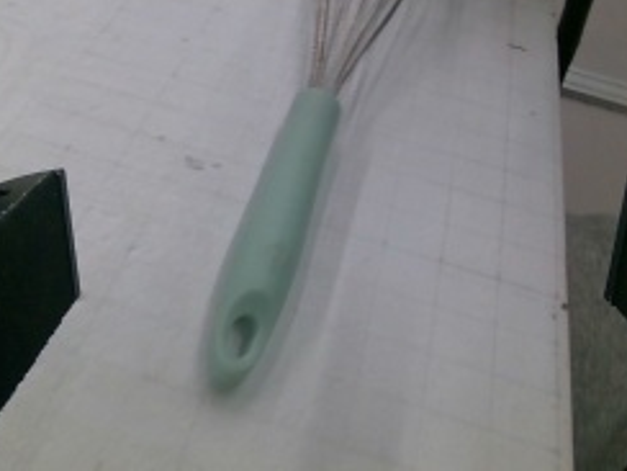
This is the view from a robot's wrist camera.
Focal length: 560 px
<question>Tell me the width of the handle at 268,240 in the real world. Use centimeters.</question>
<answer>roughly 2.5 cm</answer>
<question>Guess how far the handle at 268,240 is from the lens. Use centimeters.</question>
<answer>roughly 19.9 cm</answer>
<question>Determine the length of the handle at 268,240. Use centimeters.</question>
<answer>roughly 12.4 cm</answer>
